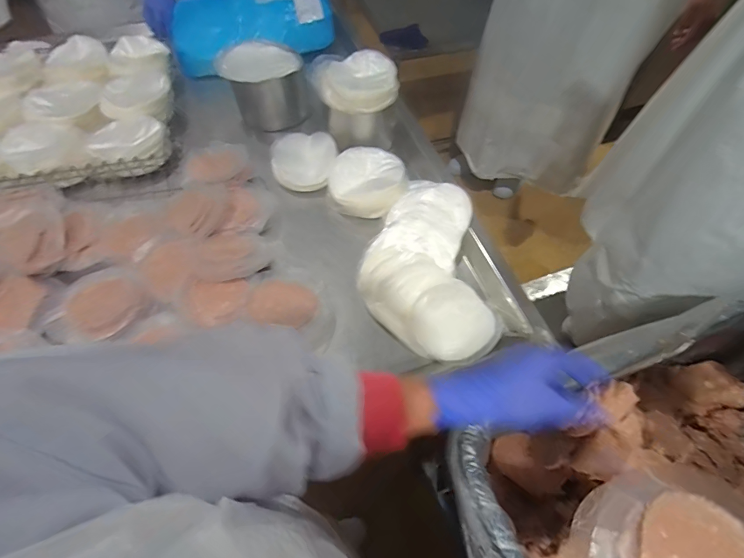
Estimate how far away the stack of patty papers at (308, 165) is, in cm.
70.6
